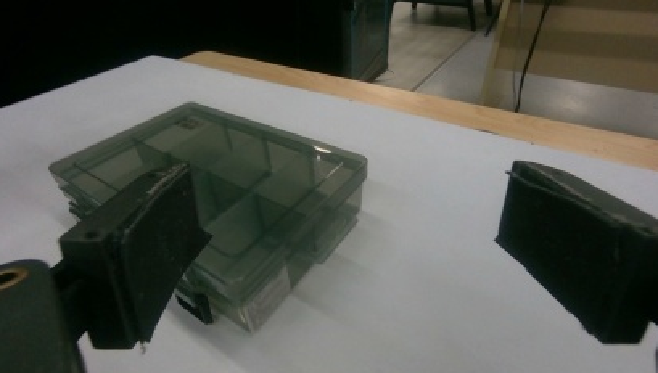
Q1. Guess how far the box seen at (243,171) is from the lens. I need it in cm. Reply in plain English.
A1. The range from the camera to the box seen at (243,171) is 26.1 centimetres.

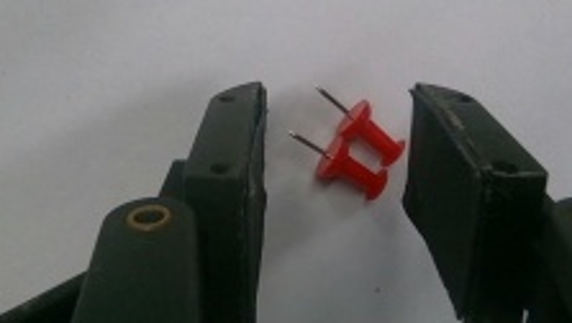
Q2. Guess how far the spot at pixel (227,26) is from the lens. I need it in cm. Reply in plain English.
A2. The range from the camera to the spot at pixel (227,26) is 11.8 centimetres.

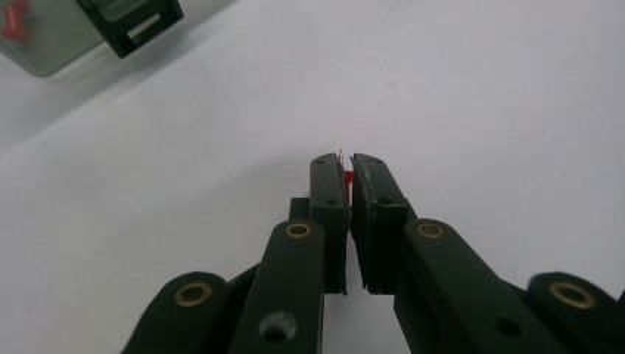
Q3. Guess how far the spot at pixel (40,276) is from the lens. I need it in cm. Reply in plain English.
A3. The range from the camera to the spot at pixel (40,276) is 9.8 centimetres.

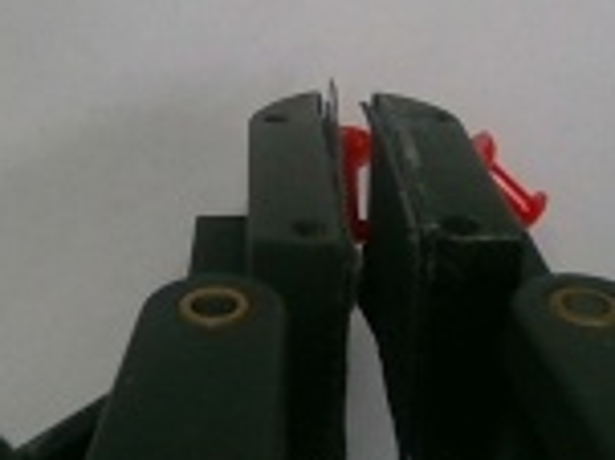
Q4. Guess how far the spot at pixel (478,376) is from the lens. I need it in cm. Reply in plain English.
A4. The range from the camera to the spot at pixel (478,376) is 8.2 centimetres.

